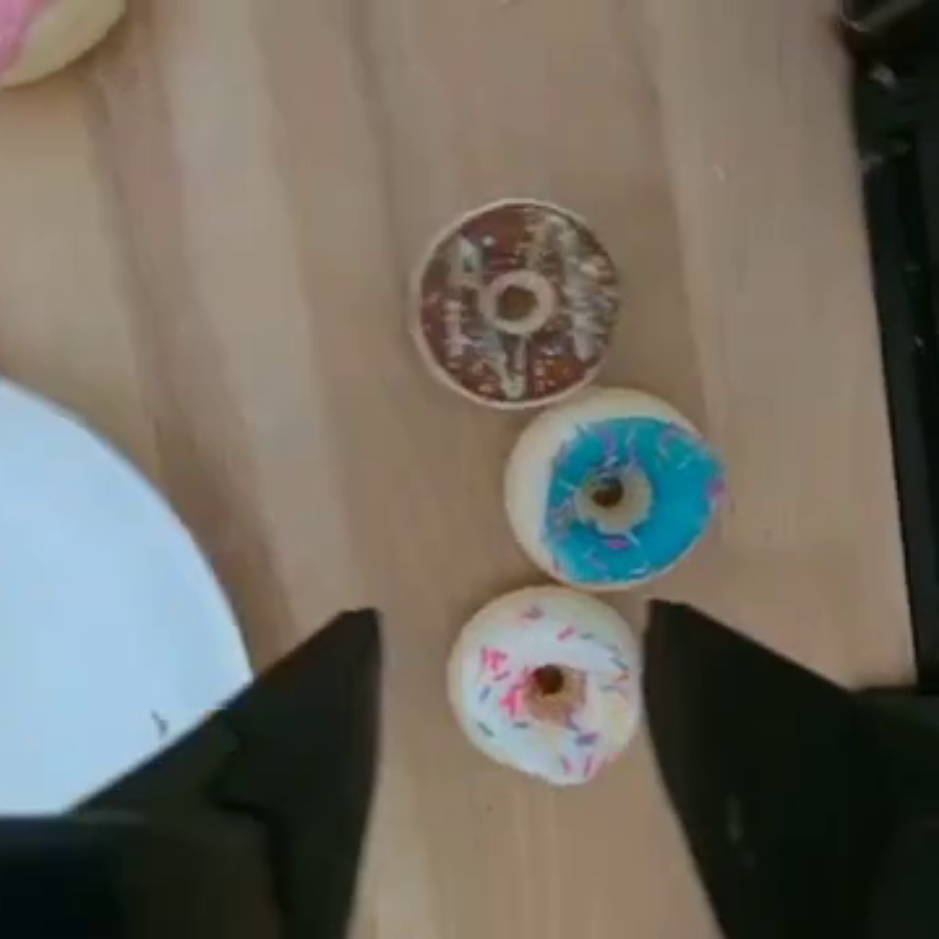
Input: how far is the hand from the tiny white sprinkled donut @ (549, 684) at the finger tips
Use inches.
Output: 4.6
